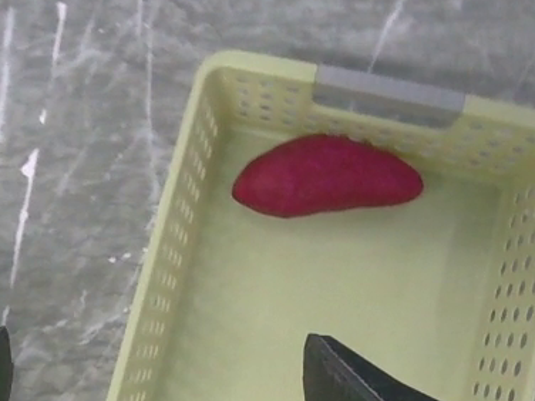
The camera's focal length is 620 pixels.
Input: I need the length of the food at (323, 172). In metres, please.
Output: Probably 0.104 metres.
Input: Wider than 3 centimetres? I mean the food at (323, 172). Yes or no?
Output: yes
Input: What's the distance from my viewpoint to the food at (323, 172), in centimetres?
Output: Somewhere near 36.8 centimetres.
